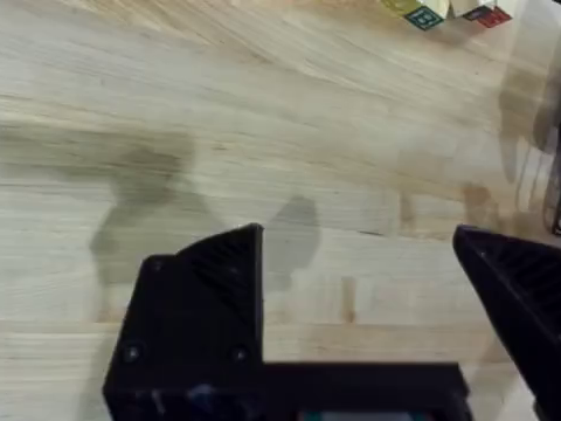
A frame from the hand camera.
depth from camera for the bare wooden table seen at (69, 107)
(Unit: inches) 12.1
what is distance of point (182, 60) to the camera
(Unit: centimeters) 34.4
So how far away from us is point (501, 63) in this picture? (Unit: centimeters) 51.5
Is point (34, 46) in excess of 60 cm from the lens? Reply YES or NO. NO
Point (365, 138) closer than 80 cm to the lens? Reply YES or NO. YES
